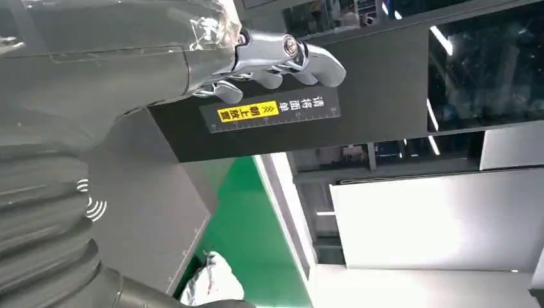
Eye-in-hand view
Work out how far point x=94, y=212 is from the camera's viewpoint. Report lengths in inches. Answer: 13
